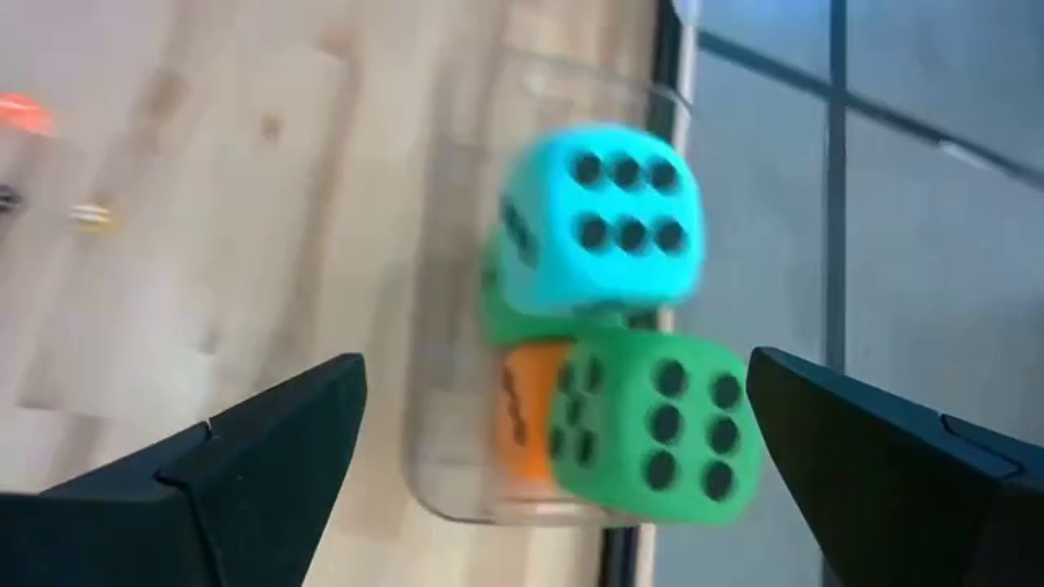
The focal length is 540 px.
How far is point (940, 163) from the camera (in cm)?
189.5
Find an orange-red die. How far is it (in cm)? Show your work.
Position in the image: (527, 374)
Edge pixels: (517, 479), (538, 345)
Apparent span = sqrt((538 - 517)^2 + (479 - 345)^2) = 136 px
Physical span: about 7.9 cm
Distance from the camera = focal length * physical span / apparent span = 540 * 7.9 / 136 = 31.4 cm
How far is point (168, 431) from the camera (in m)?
0.308
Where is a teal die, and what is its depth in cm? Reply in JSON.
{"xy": [599, 201], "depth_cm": 22.8}
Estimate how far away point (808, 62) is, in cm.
176.7
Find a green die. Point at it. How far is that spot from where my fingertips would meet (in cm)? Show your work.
Where the fingertips would meet: pixel (569, 383), depth: about 10.9 cm
Green die: pixel (654, 434), depth: about 22.2 cm
Forward = object depth - fingertip depth = 22.2 - 10.9 = 11.3 cm
Right of the fingertips: about 4.7 cm
Down from the fingertips: about 4.1 cm
Total distance = sqrt(forward^2 + right^2 + down^2) = sqrt(11.3^2 + 4.7^2 + 4.1^2) = 12.9 cm
